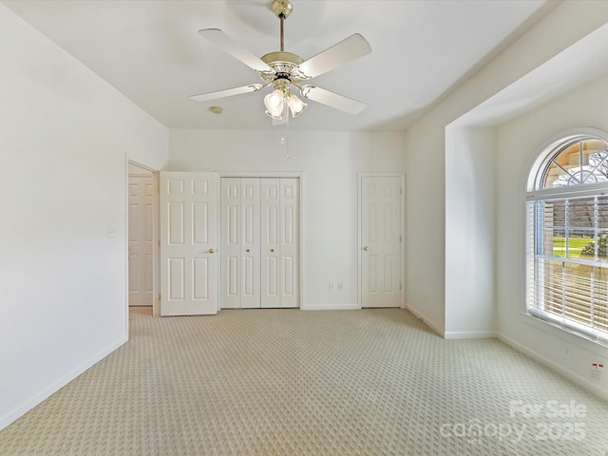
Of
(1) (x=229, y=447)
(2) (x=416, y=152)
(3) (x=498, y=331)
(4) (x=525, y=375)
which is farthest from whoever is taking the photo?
(2) (x=416, y=152)

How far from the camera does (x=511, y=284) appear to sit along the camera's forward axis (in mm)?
2738

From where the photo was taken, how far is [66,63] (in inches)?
82.8

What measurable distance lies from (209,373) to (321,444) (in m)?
1.16

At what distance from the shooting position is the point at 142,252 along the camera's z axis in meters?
4.10

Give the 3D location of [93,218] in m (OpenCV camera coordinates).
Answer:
(-1.94, -0.09, 2.42)

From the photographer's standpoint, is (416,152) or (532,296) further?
(416,152)

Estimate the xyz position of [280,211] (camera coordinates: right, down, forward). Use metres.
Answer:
(-0.35, -0.25, 3.93)

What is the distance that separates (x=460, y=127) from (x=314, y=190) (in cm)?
194

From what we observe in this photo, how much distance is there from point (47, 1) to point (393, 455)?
3.37 m

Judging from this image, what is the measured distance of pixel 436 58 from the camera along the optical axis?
2121mm

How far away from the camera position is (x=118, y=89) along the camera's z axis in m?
2.67

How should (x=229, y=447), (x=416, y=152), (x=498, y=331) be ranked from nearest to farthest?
(x=229, y=447)
(x=498, y=331)
(x=416, y=152)

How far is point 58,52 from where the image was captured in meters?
2.03

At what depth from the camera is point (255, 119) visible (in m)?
3.40

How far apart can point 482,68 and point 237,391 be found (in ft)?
10.9

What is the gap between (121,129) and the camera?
278 centimetres

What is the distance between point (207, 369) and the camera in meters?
2.32

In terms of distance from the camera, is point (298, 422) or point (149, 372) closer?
point (298, 422)

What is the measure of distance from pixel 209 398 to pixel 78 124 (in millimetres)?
2485

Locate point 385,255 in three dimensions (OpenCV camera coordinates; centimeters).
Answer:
(123, 41, 396)

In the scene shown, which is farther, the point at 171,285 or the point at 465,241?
the point at 171,285

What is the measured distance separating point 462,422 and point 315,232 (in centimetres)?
267
